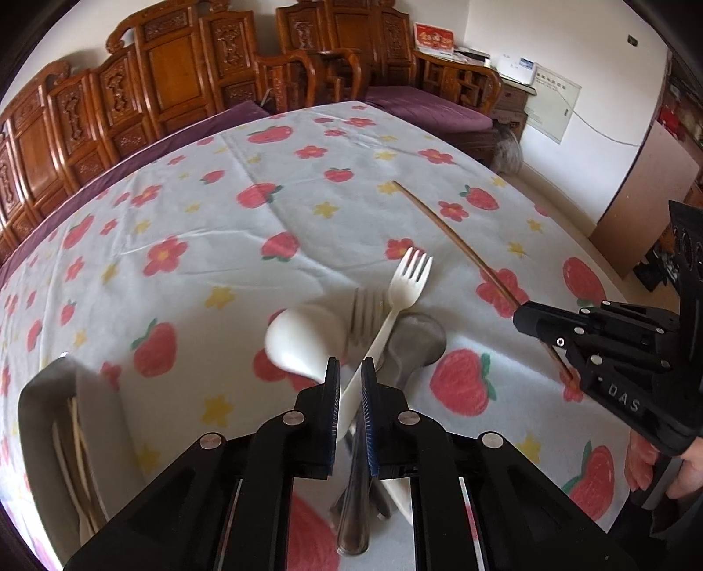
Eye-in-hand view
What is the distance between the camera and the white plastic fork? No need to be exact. About 8 inches.
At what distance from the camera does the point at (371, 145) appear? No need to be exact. About 14 inches.
